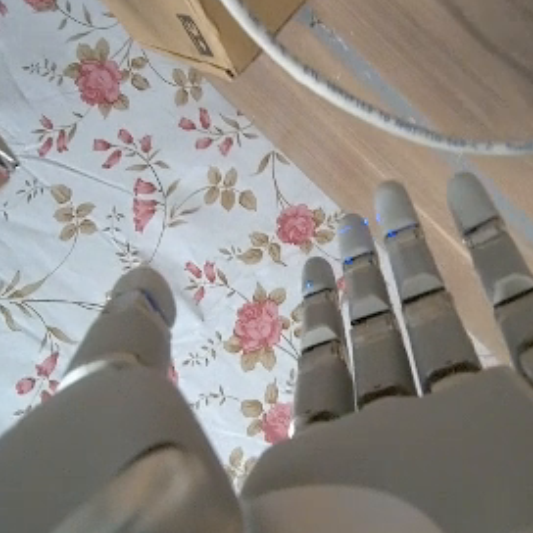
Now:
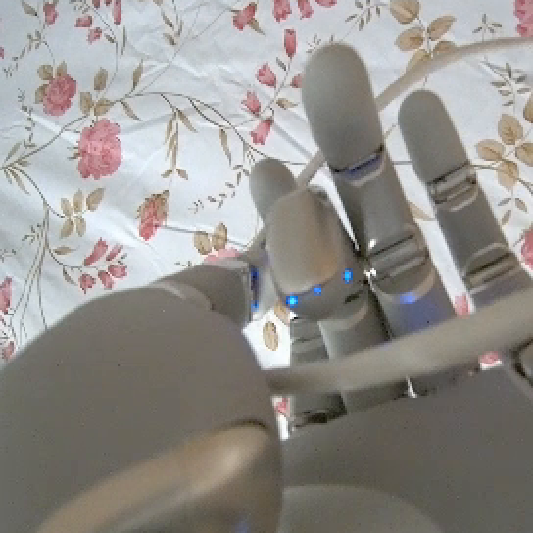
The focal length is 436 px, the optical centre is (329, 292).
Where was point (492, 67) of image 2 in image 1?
[117, 242]
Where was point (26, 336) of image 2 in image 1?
out of view
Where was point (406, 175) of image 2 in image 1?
[57, 310]
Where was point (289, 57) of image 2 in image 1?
out of view
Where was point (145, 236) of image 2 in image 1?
out of view
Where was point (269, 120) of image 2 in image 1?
out of view
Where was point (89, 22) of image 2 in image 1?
out of view
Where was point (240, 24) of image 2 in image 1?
out of view
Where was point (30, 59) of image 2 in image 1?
out of view
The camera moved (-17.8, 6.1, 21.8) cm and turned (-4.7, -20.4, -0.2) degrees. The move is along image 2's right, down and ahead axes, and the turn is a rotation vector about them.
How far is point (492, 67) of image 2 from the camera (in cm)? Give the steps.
In image 1: (117, 242)
Lens distortion: small, but non-square pixels can throw off triangulation
Depth ≈ 33.2 cm
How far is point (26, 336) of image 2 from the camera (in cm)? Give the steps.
In image 1: out of view, so can't triangulate
Depth ≈ 46.6 cm
